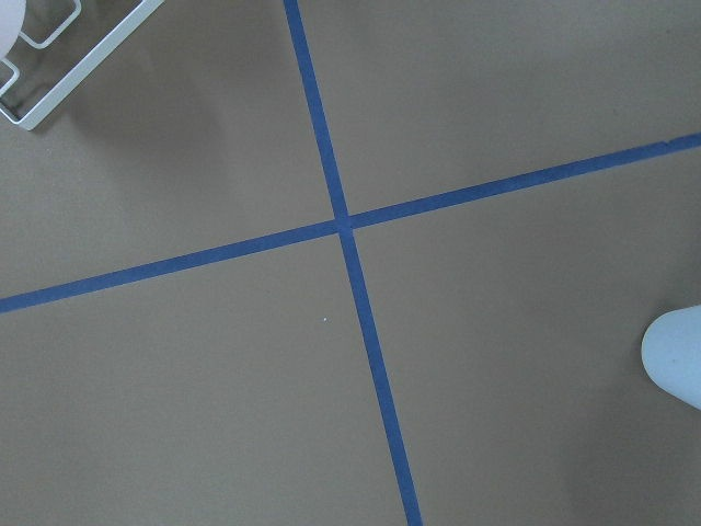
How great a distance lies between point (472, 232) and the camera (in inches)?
14.10

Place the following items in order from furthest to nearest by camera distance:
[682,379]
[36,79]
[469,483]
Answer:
1. [36,79]
2. [469,483]
3. [682,379]

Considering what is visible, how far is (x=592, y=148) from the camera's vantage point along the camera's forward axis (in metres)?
0.36

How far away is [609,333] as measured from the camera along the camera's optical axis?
35.2 cm

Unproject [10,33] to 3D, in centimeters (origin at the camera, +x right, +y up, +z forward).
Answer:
(-18.9, 12.9, 28.1)

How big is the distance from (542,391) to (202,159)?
0.950ft

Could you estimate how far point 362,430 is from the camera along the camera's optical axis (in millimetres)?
352

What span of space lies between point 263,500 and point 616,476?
242 mm

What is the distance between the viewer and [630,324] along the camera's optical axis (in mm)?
353

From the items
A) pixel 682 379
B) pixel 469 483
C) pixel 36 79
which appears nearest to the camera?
pixel 682 379

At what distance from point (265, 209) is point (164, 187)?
0.244 feet

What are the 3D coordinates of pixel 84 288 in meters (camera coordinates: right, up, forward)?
(-0.189, -0.016, 0.362)

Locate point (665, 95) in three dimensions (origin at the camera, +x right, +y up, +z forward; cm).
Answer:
(22.4, 12.1, 36.1)

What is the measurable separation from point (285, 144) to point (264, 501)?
0.25 metres

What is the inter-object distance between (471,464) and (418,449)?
1.46 inches

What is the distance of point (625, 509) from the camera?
345mm

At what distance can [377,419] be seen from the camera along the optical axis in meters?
0.35

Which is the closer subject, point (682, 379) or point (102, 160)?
point (682, 379)

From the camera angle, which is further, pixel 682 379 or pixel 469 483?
pixel 469 483

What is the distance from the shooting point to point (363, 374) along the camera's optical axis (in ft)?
1.16

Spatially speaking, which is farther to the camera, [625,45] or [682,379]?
[625,45]

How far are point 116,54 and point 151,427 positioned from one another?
27.0 cm

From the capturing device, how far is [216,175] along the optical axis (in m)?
0.36
